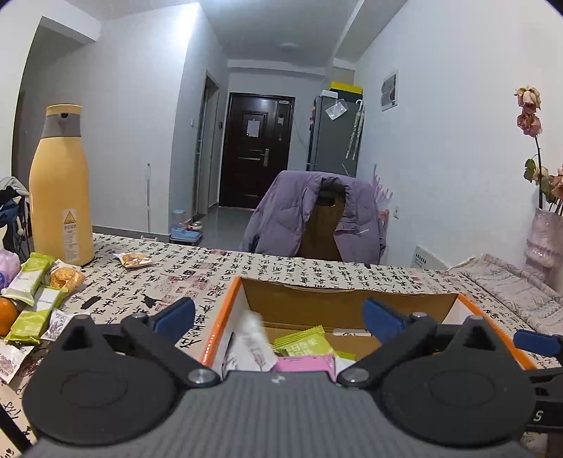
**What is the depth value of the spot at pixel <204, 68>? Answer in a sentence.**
The spot at pixel <204, 68> lies at roughly 2765 mm from the camera.

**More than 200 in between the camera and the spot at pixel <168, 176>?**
No.

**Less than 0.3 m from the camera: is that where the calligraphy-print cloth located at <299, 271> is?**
No.

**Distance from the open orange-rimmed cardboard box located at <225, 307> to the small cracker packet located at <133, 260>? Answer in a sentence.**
Between the small cracker packet located at <133, 260> and the open orange-rimmed cardboard box located at <225, 307>, the distance is 302 mm.

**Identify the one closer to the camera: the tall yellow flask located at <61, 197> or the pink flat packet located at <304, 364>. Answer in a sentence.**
Of the tall yellow flask located at <61, 197> and the pink flat packet located at <304, 364>, the one in front from the camera's view is the pink flat packet.

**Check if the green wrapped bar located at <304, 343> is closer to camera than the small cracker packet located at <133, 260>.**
Yes.

